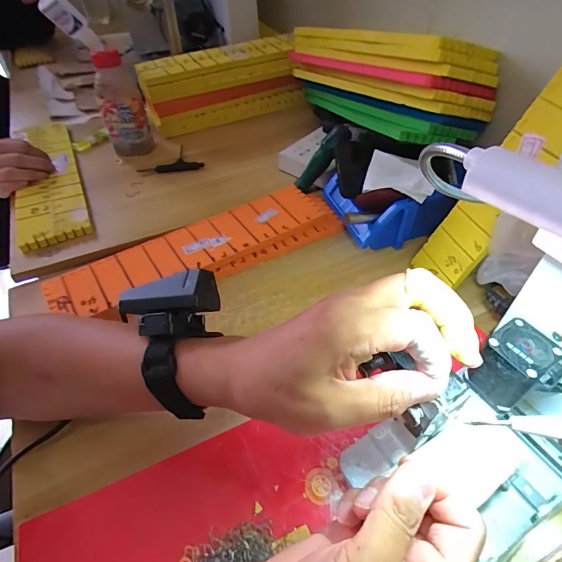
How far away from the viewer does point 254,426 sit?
0.366 meters

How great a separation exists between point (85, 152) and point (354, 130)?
19.14 inches

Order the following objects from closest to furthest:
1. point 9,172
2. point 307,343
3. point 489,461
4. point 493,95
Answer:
point 307,343
point 489,461
point 493,95
point 9,172

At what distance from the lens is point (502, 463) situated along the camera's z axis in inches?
11.74

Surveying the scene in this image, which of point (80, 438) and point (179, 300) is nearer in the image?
point (179, 300)

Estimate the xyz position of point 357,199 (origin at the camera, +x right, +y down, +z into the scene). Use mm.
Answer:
(93, -99, 478)

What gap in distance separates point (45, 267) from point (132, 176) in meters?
0.217

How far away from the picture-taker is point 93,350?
298 millimetres

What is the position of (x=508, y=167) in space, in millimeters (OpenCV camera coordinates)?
(87, -44, 151)

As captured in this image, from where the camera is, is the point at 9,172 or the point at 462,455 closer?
the point at 462,455

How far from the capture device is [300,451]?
34.8 centimetres

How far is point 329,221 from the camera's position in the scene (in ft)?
1.789

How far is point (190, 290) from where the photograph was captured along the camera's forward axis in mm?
272

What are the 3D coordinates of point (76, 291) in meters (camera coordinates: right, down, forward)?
(-0.233, 0.012, 0.448)

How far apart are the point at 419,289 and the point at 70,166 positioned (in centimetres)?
66.5

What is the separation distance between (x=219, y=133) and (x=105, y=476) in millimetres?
625

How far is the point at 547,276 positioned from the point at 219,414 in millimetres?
297

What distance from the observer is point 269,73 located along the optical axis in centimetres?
76.6

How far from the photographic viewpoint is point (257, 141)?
0.738m

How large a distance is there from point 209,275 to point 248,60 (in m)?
0.623

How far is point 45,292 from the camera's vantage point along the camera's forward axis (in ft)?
1.500

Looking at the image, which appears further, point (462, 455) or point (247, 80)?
point (247, 80)

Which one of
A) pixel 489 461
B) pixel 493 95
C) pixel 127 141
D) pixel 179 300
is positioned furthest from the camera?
pixel 127 141
